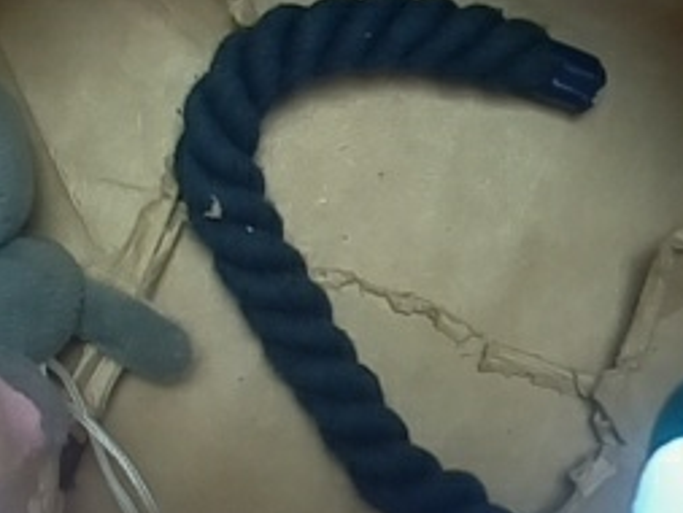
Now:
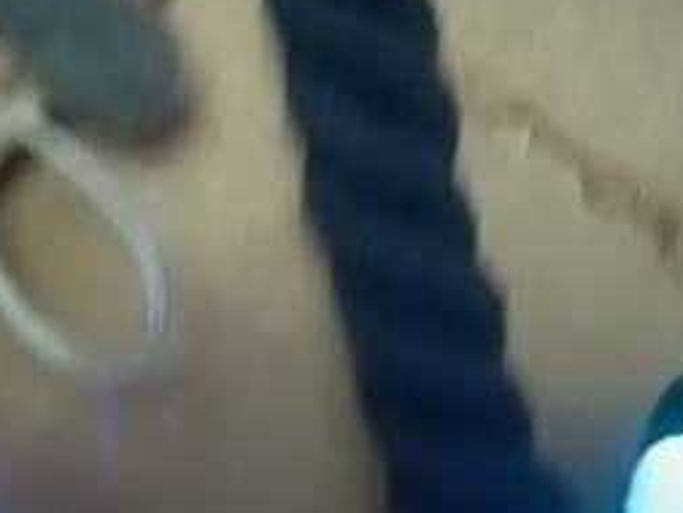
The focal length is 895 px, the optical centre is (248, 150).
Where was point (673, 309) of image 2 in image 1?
[449, 349]
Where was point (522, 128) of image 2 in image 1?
[354, 283]
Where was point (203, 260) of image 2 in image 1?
[224, 404]
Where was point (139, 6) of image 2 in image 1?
[160, 297]
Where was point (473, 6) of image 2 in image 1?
[312, 235]
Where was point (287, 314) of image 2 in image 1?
[274, 415]
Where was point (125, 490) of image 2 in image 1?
out of view
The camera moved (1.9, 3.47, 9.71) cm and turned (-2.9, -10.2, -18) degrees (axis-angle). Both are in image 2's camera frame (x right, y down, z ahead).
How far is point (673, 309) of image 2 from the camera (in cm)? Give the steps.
Match in image 1: (449, 349)
Lens distortion: too large to triangulate
Depth by eye ≈ 9.5 cm
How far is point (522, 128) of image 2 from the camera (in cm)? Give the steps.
Match in image 1: (354, 283)
Lens distortion: small
Without the rotation = (354, 283) rotated by (2.9, 10.2, 18) degrees = (475, 293)
Parallax in y = 293 - 128 = 165 px
Pixels from centre = 293 - 150 = 143 px
Depth = (focal length * move down - pixels from centre * move ahead) / parallax = (895 * 3.47 - 143 * 9.71) / 165 = (3105.65 - 1388.53) / 165 = 1717.12 / 165 = 10.4 cm
